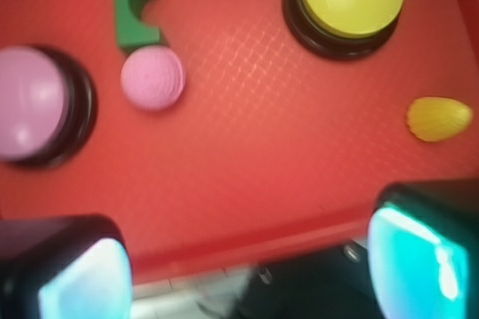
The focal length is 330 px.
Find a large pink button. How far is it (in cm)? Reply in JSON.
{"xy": [18, 103], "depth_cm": 20.3}
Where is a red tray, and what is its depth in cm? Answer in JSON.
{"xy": [280, 161], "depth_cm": 23.9}
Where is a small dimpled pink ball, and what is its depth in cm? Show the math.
Location: (153, 78)
Opposite edges: (120, 79), (185, 79)
Apparent span = 185 - 120 = 65 px
True span ≈ 4.0 cm
Depth = focal length * true span / apparent span = 330 * 4.0 / 65 = 20.3 cm
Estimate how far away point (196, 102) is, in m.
0.240
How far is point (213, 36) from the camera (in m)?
0.246
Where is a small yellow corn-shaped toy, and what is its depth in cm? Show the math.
Location: (440, 118)
Opposite edges: (406, 119), (472, 119)
Apparent span = 472 - 406 = 66 px
True span ≈ 4.4 cm
Depth = focal length * true span / apparent span = 330 * 4.4 / 66 = 22.0 cm
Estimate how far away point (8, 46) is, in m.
0.240
